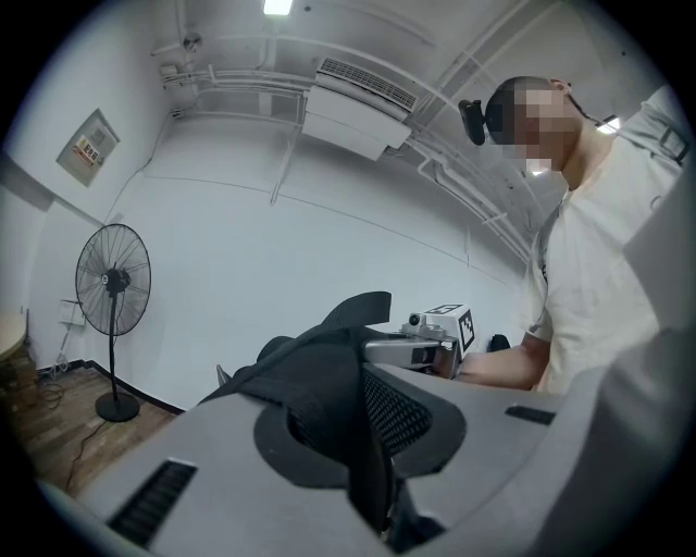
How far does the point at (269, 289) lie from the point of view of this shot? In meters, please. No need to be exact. 1.2 m
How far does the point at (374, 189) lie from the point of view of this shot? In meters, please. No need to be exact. 1.7 m
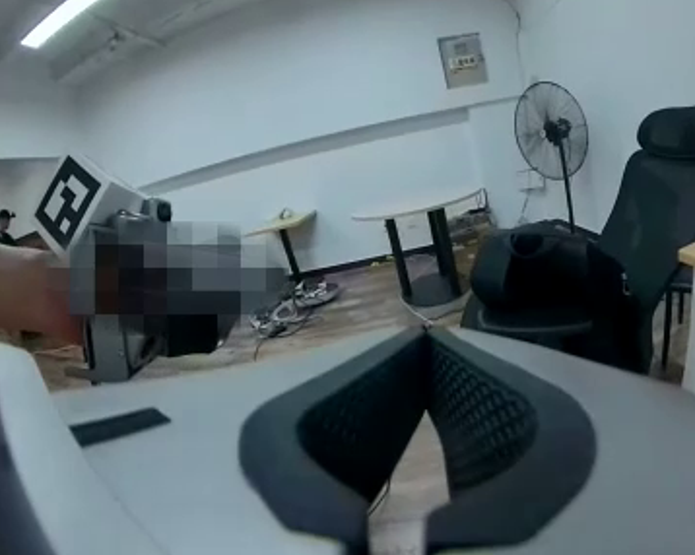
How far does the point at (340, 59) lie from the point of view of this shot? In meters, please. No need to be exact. 2.4 m
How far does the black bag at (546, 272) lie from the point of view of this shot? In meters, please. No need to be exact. 0.5 m
